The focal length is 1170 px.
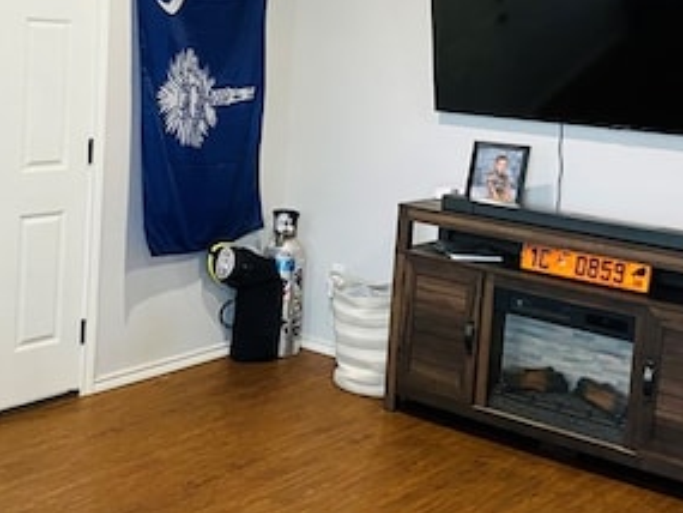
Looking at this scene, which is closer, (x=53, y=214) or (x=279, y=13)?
(x=53, y=214)

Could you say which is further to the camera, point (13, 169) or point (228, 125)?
point (228, 125)

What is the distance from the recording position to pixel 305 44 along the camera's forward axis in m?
5.57

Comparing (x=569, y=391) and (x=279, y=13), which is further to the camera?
(x=279, y=13)

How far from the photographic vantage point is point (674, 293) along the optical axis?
4258 mm

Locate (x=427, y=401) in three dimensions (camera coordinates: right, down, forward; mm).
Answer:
(349, 586, 4843)

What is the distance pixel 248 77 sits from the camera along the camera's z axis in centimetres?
530

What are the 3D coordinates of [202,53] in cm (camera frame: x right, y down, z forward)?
(-61, -89, 504)

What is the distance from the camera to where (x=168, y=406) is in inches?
189

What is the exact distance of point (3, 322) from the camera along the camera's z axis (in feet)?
14.8

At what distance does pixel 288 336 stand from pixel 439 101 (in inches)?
53.1

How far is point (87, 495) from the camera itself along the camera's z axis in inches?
153

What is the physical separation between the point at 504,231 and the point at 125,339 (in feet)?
5.54

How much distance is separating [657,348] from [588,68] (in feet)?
3.71

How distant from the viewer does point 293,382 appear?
17.2 ft

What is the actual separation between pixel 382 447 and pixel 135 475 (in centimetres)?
97

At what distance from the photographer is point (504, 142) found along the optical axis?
5.02 m

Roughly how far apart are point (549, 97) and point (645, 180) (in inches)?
19.8

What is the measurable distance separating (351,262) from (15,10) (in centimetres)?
206

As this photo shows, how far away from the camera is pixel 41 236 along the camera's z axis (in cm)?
457

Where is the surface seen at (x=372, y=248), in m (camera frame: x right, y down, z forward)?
(0.14, -0.04, 5.51)
